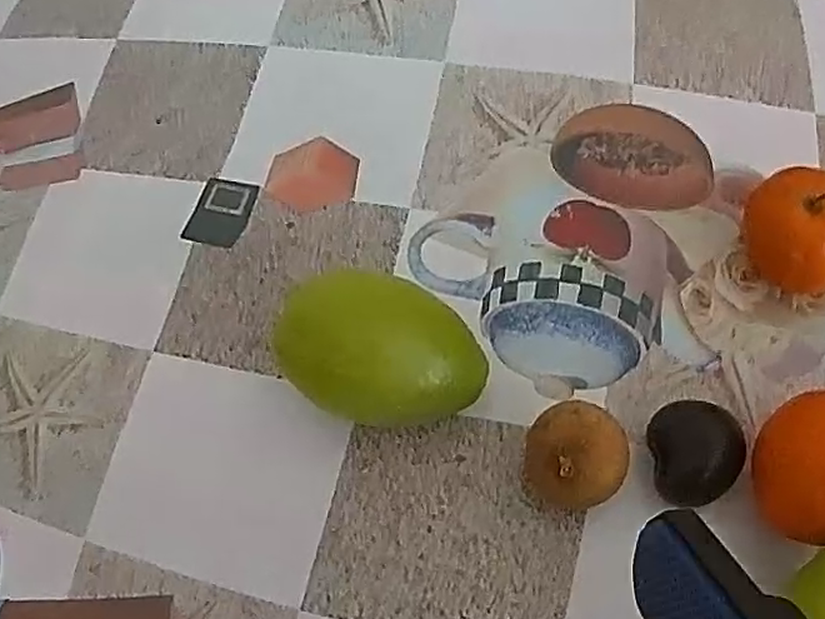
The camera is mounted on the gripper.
<question>Would pulling the dark fruit at (x=695, y=444) to the left bring it closer to the centre of the photo?</question>
<answer>yes</answer>
<question>Imagine looking back at the camera from the far side of the scene. Would the green fruit at (x=361, y=343) be on your right or left compared to the dark fruit at (x=695, y=444)?</question>
<answer>right</answer>
<question>In pixel coordinates with the origin at the top-left and y increasing downward, which has the smaller y value: the dark fruit at (x=695, y=444) or the green fruit at (x=361, y=343)?</question>
<answer>the green fruit</answer>
